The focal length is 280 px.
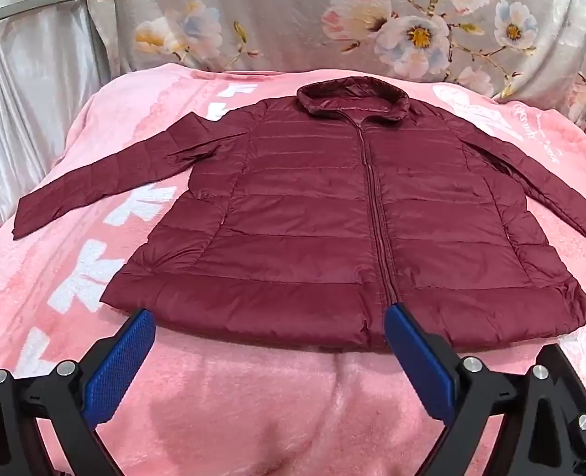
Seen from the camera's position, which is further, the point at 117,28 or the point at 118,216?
the point at 117,28

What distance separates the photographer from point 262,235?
0.924 feet

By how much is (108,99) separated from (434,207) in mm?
752

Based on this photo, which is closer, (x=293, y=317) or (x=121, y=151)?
(x=293, y=317)

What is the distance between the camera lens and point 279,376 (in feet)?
0.663

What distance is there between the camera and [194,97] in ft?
1.976

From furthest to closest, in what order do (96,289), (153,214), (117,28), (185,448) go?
1. (117,28)
2. (153,214)
3. (96,289)
4. (185,448)

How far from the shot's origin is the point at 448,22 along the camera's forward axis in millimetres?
474

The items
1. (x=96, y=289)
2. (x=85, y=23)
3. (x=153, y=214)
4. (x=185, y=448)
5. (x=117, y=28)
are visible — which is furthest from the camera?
(x=117, y=28)

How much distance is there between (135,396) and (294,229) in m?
0.218

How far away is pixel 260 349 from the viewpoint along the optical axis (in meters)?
0.217

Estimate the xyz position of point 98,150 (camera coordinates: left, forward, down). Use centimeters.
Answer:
(41.5, 48.2, -18.6)

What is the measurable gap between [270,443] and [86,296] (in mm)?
246

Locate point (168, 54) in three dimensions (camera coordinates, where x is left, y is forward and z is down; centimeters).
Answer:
(34.9, 62.9, -52.9)

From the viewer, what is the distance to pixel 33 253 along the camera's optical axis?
0.293 metres

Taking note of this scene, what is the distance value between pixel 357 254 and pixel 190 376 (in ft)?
0.584

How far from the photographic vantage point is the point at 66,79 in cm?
46.3

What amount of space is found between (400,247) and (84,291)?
0.344m

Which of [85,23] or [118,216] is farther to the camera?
[85,23]

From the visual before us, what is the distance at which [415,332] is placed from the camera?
8.9 cm

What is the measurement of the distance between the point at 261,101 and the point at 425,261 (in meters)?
0.474

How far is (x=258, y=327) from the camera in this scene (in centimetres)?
19.7

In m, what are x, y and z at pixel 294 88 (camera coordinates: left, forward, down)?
(-0.009, 0.608, -0.354)
